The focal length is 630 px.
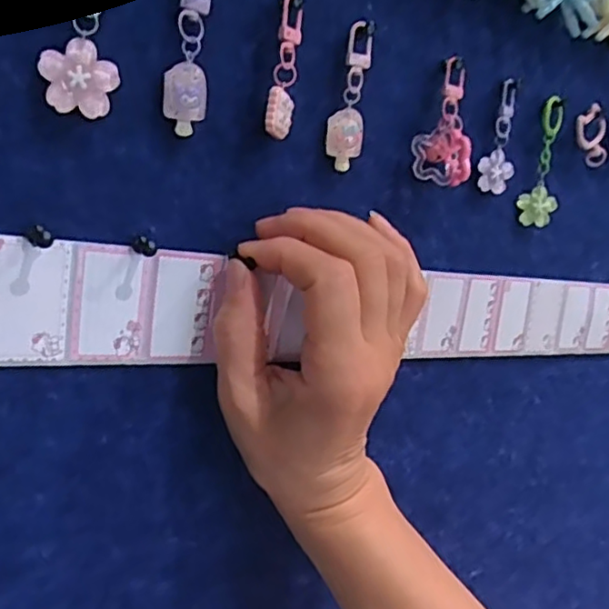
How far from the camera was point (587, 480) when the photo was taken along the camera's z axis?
502mm

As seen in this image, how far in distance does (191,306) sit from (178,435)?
0.207 feet

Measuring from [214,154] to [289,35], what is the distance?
0.201 feet

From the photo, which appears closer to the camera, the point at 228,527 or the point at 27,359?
the point at 27,359

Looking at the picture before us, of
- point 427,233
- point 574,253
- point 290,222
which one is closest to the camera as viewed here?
point 290,222

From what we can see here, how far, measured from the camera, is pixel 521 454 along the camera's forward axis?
0.446 metres

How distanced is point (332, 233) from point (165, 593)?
0.640 feet

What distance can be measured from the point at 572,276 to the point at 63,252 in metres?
0.341

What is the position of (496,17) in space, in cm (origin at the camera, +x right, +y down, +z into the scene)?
(10.9, -16.2, 35.9)

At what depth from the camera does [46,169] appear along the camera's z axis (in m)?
0.247

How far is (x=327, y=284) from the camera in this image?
0.828ft

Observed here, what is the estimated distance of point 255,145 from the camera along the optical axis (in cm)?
29.3

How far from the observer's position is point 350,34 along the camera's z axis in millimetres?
303

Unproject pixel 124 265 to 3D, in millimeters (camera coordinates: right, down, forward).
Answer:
(-76, -16, 268)

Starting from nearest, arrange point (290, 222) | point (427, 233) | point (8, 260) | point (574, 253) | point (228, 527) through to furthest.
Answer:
1. point (8, 260)
2. point (290, 222)
3. point (228, 527)
4. point (427, 233)
5. point (574, 253)

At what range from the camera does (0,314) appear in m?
0.245

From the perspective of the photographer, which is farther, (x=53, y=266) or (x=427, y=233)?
(x=427, y=233)

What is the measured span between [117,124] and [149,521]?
18.2 cm

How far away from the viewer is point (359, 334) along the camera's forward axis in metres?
0.259

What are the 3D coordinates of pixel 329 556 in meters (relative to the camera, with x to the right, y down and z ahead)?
(0.012, 0.118, 0.297)

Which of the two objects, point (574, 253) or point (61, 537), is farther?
point (574, 253)

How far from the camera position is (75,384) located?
0.879ft

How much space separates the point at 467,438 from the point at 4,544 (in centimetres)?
27.5
